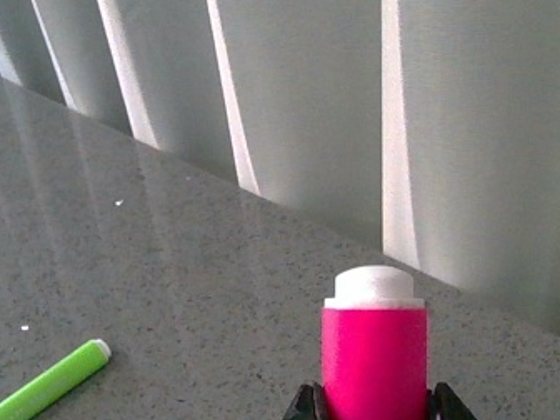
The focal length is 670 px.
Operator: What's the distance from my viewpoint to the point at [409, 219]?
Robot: Close to 40.5 cm.
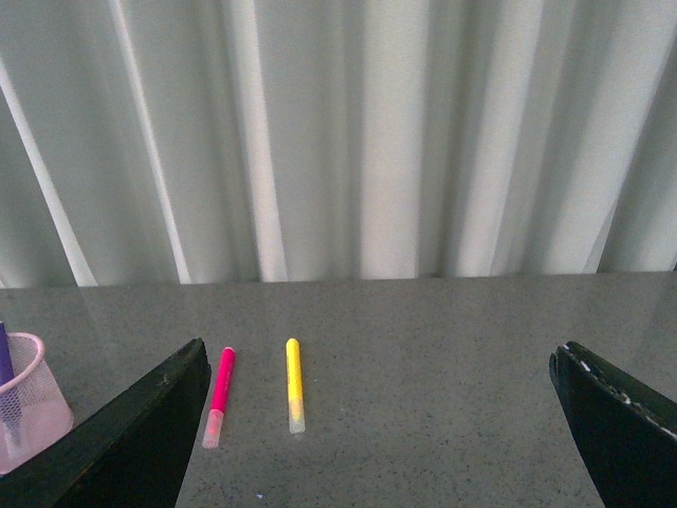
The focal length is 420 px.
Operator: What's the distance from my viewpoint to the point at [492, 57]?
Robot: Close to 52.0 cm.
